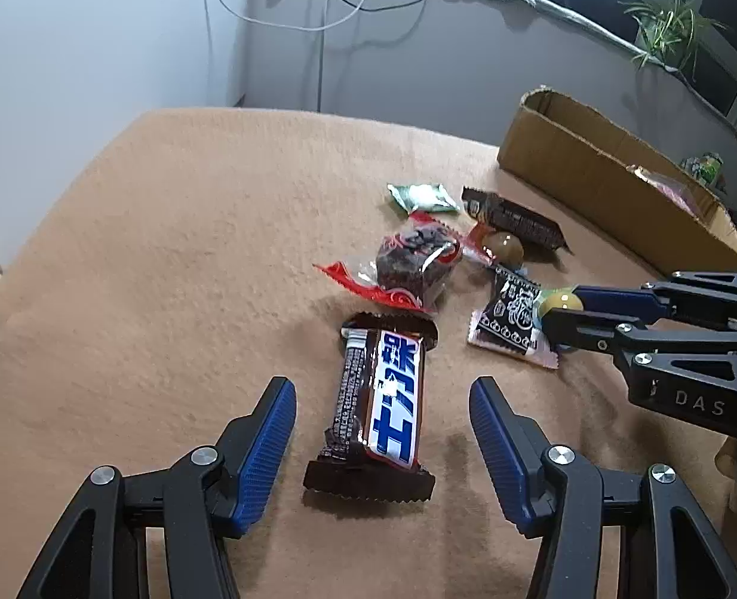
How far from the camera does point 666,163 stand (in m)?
0.303

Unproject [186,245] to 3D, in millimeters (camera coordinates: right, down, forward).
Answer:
(-96, -28, 175)

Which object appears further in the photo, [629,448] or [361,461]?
[629,448]

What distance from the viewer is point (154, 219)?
18.3cm

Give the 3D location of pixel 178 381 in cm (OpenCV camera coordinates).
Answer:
(-7.5, 3.3, 12.9)

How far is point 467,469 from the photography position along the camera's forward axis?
12.7 cm

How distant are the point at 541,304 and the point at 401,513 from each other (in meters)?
0.130

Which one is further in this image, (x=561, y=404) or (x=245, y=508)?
(x=561, y=404)

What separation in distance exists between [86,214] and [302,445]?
19.4 cm

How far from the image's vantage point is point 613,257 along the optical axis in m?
0.245

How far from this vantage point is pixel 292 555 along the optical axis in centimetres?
9.7

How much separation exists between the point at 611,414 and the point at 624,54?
806 millimetres

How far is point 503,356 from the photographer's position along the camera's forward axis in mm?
166

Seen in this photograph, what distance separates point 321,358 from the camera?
14.9 cm

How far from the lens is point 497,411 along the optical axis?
9.5 centimetres

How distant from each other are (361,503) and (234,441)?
5.6 centimetres

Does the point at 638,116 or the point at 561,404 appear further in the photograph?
the point at 638,116

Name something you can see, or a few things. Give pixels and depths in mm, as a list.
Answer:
- beige cloth (150,263): 163 mm
